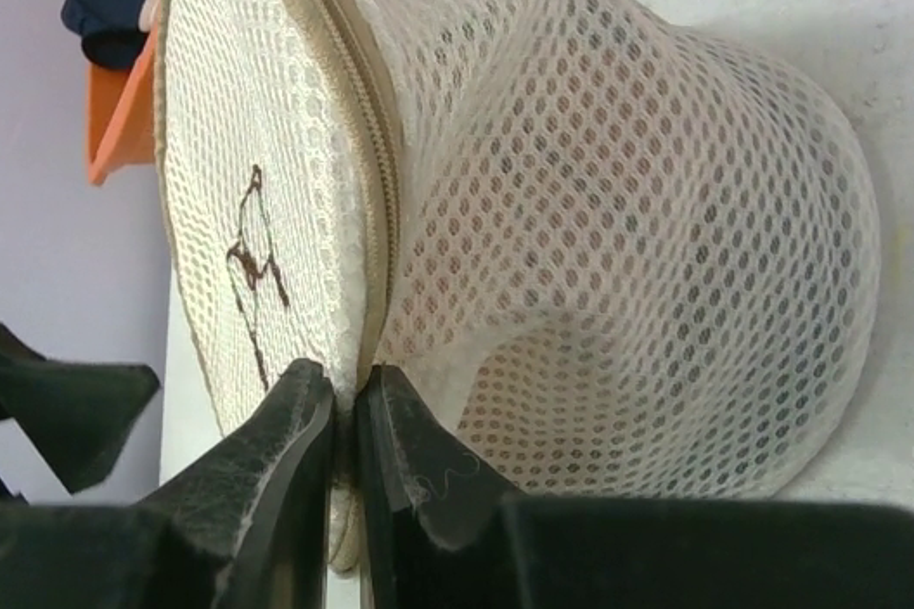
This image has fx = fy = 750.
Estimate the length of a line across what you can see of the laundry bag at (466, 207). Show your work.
Real span ≈ 19.4 cm
Edges: (157, 158), (878, 274)
Apparent span = √((878 − 157)² + (274 − 158)²) = 730 px
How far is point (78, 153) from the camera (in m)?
0.776
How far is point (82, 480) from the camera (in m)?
0.333
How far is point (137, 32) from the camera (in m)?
0.616
